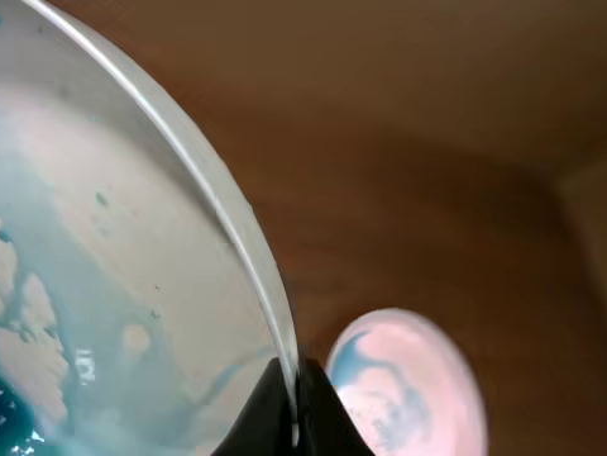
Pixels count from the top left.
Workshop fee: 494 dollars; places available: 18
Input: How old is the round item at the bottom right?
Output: The photo can't show how old it is, so I can't tell.
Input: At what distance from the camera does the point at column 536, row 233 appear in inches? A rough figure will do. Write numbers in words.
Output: Twenty-six inches
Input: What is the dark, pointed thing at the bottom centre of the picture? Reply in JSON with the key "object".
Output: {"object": "gripper"}
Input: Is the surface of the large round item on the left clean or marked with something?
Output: It is marked with blue-green smears and spots.
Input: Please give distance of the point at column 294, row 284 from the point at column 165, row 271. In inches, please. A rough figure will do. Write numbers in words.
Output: Eleven inches
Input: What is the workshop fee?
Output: The workshop fee is 494 dollars.
